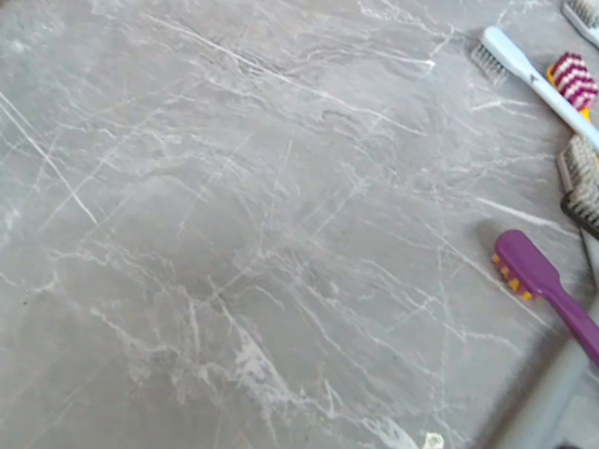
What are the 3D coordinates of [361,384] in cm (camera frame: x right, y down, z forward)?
(2.2, 5.4, 23.2)

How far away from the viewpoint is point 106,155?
0.27 m

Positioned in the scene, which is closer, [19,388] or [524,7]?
[19,388]

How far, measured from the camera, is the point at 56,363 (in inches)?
9.39

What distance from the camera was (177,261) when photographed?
25.1 cm

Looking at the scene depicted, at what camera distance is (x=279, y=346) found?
0.780ft

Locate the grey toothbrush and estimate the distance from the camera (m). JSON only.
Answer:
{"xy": [547, 387], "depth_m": 0.226}

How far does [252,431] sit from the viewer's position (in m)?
0.23

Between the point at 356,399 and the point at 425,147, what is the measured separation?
0.10 m

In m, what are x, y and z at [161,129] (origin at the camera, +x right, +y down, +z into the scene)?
(-0.065, -0.043, 0.274)

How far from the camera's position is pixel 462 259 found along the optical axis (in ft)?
0.81

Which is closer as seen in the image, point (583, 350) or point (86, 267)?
point (583, 350)

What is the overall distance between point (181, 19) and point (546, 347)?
8.47 inches

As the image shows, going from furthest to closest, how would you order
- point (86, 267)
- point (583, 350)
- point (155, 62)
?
point (155, 62), point (86, 267), point (583, 350)

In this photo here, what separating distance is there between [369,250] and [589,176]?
0.300 feet

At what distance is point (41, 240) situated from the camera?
25.7 cm

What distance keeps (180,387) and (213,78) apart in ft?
0.43

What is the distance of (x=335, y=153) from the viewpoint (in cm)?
26.5
